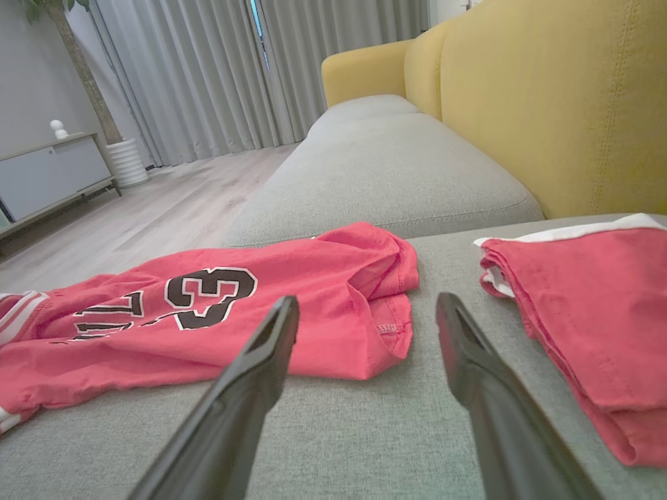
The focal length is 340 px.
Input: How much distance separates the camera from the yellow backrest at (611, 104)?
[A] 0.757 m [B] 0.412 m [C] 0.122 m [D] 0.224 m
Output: [B]
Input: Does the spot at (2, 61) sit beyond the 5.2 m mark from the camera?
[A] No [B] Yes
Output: [A]
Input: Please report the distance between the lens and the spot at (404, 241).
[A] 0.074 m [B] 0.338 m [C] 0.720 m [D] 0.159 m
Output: [B]
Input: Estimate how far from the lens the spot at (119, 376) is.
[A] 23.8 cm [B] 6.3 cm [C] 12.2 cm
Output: [A]
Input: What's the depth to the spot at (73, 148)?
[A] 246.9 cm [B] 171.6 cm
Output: [A]
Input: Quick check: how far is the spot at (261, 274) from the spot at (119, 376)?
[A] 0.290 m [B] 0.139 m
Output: [B]
